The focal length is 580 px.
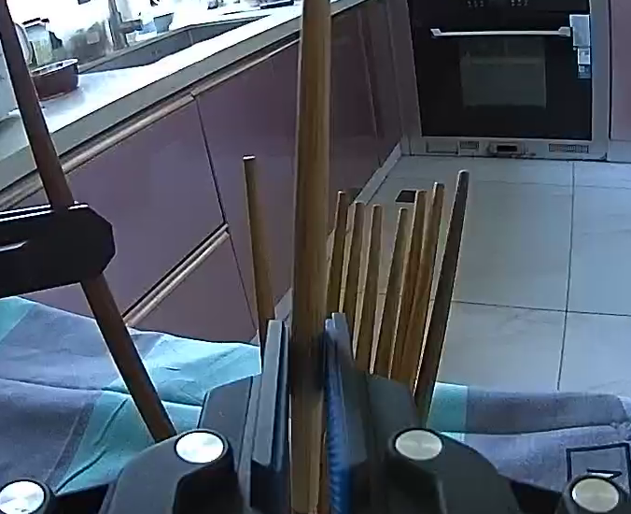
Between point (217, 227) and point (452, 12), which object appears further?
point (452, 12)

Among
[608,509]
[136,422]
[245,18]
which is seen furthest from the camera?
[245,18]

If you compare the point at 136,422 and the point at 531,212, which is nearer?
the point at 136,422

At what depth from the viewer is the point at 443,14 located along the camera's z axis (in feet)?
6.94

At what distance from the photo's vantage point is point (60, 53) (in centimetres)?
138.7

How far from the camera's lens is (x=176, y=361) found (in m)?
0.43

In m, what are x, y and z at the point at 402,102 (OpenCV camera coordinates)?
(0.377, -0.656, 2.379)

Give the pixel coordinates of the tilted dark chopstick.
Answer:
[27,102]

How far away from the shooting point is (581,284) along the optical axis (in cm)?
155.7

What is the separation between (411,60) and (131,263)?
5.492 feet

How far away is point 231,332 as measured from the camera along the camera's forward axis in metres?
1.33

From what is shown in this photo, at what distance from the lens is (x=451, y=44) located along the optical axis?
2.17 meters

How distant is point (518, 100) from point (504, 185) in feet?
1.22

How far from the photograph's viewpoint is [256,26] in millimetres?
1469

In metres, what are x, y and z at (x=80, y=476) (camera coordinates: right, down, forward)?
(-0.155, 0.150, 0.344)

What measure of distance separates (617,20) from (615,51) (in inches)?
5.00

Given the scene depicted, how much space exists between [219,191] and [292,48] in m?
0.52

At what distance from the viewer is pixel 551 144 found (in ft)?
7.26
